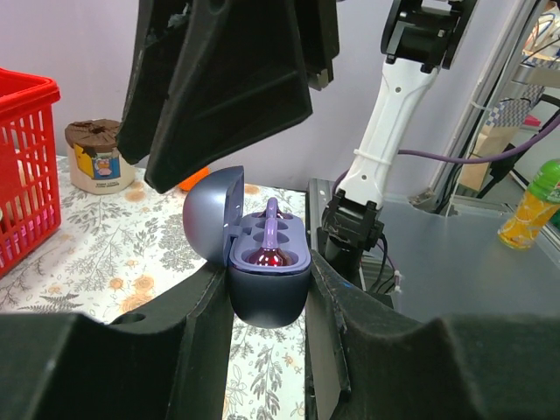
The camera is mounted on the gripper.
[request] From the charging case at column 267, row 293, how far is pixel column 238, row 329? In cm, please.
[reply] ~38.6 cm
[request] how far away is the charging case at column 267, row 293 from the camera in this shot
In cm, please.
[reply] ~10.4 cm
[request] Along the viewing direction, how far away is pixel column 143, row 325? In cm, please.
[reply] ~6.6 cm
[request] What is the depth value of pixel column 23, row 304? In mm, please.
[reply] ~451 mm
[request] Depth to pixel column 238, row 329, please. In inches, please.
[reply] ~18.3 in
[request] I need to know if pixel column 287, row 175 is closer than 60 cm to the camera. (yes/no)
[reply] No
